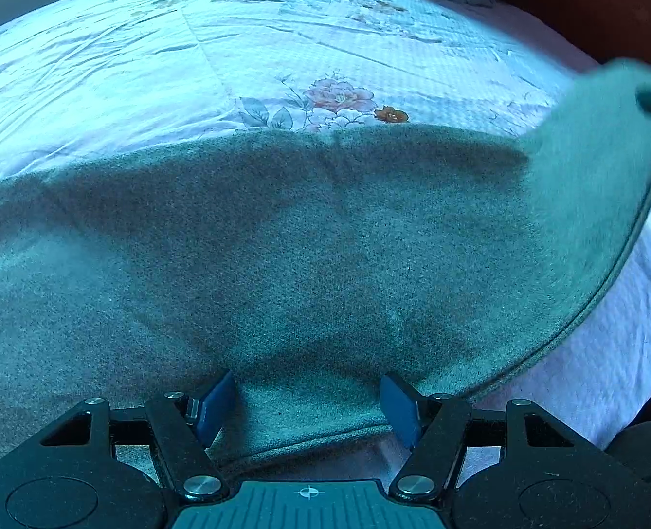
Query: What distance is the grey pants @ <261, 258> from the camera at?
A. 687mm
B. 251mm
C. 415mm
D. 152mm
Result: D.
Query: What distance is pixel <424, 30> from the camera at?
A. 923mm
B. 1870mm
C. 225mm
D. 456mm
Result: D.
Query: What distance is pixel <185, 295> from the camera at?
A. 259mm
B. 140mm
Result: B.
Query: What distance is the pale quilted bedspread @ <125, 78> from the camera at?
A. 155mm
B. 86mm
C. 279mm
Result: C.
Query: What distance is pixel <6, 401> from the camera at?
A. 42mm
B. 27mm
C. 100mm
D. 65mm
Result: C.
Query: What distance is pixel <137, 174> from the camera at?
A. 230mm
B. 334mm
C. 485mm
D. 158mm
Result: D.
Query: How far is pixel <275, 255> away from pixel <185, 295>?
A. 41mm
B. 64mm
C. 100mm
Result: A.
Query: Estimate the distance from the camera to pixel <275, 255>.
A. 73mm
B. 34mm
C. 153mm
D. 322mm
Result: C.
